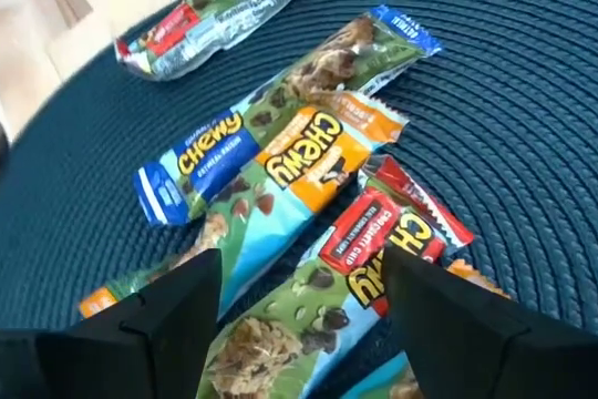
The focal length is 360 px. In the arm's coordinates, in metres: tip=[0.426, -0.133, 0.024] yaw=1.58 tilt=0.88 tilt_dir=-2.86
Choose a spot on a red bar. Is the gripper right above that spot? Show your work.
Red bar: at (385, 226)
Going straight down, the gripper lands at: (309, 271)
Error right in the picture ≈ 0.025 m
Error up in the picture ≈ 0.013 m
Picture right, in the arm's axes = (cos(yaw), sin(yaw)) = (cos(1.58), sin(1.58)) = (-0.009, 1.000)
Picture up, in the arm's axes = (-sin(yaw), cos(yaw)) = (-1.000, -0.009)
Move = error right × picture right + error up × picture up = 0.025 × (-0.009, 1.000) + 0.013 × (-1.000, -0.009) = (-0.013, 0.025) m
New position = tip + move = (0.426, -0.133) + (-0.013, 0.025) = (0.413, -0.108) m
Length of the move = √((-0.013)² + 0.025²) = 0.028 m
Lined up (within 0.02 m)? 0.028 ≥ 0.02, so no
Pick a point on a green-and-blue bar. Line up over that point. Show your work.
Green-and-blue bar: at (286, 310)
Going straight down, the gripper lands at: (309, 271)
Error right in the picture ≈ -0.008 m
Error up in the picture ≈ -0.012 m
Picture right, in the arm's axes = (cos(yaw), sin(yaw)) = (cos(1.58), sin(1.58)) = (-0.009, 1.000)
Picture up, in the arm's axes = (-sin(yaw), cos(yaw)) = (-1.000, -0.009)
Move = error right × picture right + error up × picture up = -0.008 × (-0.009, 1.000) + (-0.012) × (-1.000, -0.009) = (0.012, -0.008) m
New position = tip + move = (0.426, -0.133) + (0.012, -0.008) = (0.438, -0.141) m
Length of the move = √(0.012² + (-0.008)²) = 0.014 m
Lined up before moving (within 0.02 m)? 0.014 < 0.02, so yes
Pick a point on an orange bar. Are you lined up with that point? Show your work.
Orange bar: at (319, 155)
Going straight down, the gripper lands at: (309, 271)
Error right in the picture ≈ 0.006 m
Error up in the picture ≈ 0.042 m
Picture right, in the arm's axes = (cos(yaw), sin(yaw)) = (cos(1.58), sin(1.58)) = (-0.009, 1.000)
Picture up, in the arm's axes = (-sin(yaw), cos(yaw)) = (-1.000, -0.009)
Move = error right × picture right + error up × picture up = 0.006 × (-0.009, 1.000) + 0.042 × (-1.000, -0.009) = (-0.042, 0.006) m
New position = tip + move = (0.426, -0.133) + (-0.042, 0.006) = (0.384, -0.127) m
Length of the move = √((-0.042)² + 0.006²) = 0.042 m
Lined up (within 0.02 m)? 0.042 ≥ 0.02, so no
